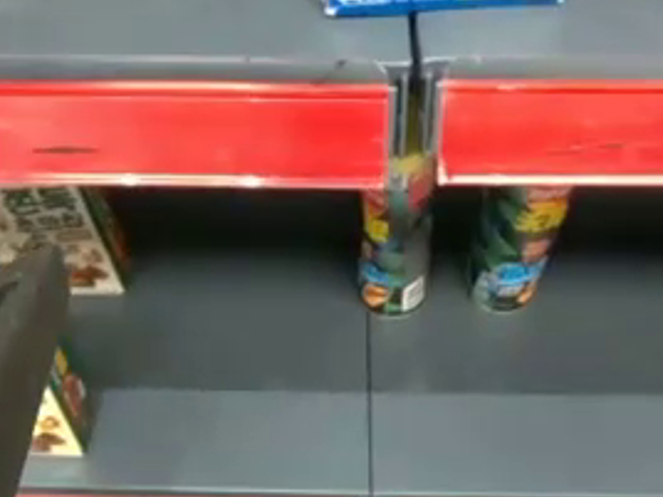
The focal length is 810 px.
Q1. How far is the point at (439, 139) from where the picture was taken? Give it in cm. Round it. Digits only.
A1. 32

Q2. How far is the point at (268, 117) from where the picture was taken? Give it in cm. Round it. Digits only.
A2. 32

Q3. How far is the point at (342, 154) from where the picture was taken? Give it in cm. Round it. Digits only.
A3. 33

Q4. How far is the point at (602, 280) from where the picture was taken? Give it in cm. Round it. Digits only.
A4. 72

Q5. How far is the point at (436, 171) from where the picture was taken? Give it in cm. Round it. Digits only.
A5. 33

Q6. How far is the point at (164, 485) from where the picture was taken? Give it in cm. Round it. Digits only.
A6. 61

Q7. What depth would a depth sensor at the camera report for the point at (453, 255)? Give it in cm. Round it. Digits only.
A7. 74

